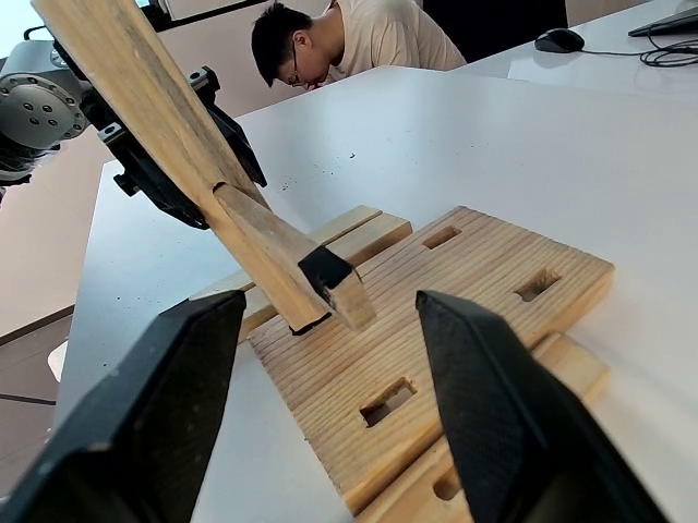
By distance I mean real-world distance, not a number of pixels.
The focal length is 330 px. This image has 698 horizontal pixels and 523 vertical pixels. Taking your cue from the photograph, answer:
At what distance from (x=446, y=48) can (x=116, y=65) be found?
3.744 ft

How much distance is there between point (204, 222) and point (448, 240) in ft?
0.547

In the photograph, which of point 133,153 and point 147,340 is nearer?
point 147,340

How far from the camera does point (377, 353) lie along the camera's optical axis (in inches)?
7.34

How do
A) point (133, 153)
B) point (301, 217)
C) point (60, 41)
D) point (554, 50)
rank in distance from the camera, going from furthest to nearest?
point (554, 50) > point (301, 217) > point (133, 153) > point (60, 41)

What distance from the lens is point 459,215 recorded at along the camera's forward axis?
0.862 ft

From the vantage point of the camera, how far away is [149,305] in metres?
0.333

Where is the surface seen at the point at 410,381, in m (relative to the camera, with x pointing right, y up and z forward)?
(0.034, -0.052, 0.170)

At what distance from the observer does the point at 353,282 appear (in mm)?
104

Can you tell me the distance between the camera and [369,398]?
168 mm

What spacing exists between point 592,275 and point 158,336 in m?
0.222

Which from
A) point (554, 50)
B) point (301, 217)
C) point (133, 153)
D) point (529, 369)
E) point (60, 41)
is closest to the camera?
point (529, 369)

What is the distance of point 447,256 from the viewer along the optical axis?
23.1 cm

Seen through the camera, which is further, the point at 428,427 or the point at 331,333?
the point at 331,333

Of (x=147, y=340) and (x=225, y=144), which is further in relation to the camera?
(x=225, y=144)

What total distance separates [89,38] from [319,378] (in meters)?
0.190

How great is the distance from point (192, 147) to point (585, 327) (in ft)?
0.794

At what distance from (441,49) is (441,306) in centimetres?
119.3

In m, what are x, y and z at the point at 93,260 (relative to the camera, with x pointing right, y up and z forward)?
(-0.332, 0.025, 0.441)

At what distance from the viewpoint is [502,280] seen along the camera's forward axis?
0.669 ft

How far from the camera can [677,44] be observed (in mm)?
525

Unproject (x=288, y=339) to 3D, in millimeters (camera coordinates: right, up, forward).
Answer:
(-36, -39, 217)

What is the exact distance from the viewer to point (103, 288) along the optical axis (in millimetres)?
381
